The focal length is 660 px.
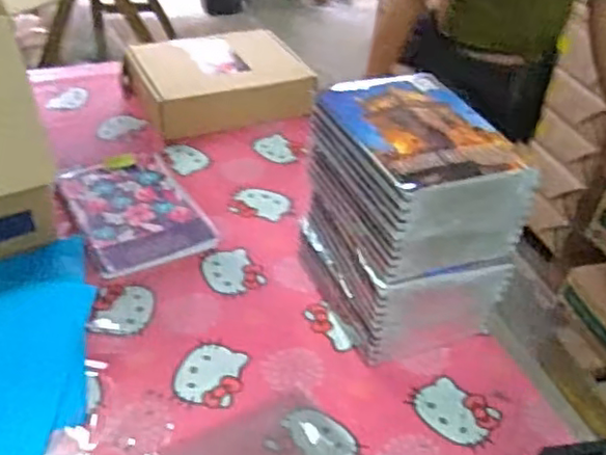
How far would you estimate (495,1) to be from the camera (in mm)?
1294

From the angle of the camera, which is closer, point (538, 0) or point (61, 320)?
point (61, 320)

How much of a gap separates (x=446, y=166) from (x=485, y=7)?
81.7 centimetres

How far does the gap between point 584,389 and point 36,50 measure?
6.432 feet

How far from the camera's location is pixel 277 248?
2.851 ft

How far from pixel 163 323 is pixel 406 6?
2.989 ft

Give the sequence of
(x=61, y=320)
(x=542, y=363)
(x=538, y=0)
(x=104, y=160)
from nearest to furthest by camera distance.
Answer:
1. (x=61, y=320)
2. (x=104, y=160)
3. (x=538, y=0)
4. (x=542, y=363)

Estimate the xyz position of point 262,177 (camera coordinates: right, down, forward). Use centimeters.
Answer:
(-6.2, -7.6, 100.1)

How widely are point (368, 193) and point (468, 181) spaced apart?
95 mm

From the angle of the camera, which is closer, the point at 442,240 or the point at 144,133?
the point at 442,240

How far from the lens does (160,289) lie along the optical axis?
0.79 metres

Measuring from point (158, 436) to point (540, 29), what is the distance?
3.470ft

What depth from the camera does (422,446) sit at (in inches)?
26.08

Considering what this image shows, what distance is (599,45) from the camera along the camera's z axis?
1.44m

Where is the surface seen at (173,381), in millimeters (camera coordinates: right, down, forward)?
(-135, 161, 689)

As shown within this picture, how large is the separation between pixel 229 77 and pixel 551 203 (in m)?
1.25

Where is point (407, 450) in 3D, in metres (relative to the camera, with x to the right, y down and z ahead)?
(0.102, 0.218, 0.655)

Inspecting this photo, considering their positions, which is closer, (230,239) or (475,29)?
(230,239)

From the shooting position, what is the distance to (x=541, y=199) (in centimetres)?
201.9

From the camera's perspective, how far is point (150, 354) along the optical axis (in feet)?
2.35

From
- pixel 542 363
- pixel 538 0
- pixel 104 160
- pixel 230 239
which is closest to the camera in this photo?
pixel 230 239

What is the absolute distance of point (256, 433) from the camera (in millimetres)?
652

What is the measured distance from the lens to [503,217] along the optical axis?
2.172ft
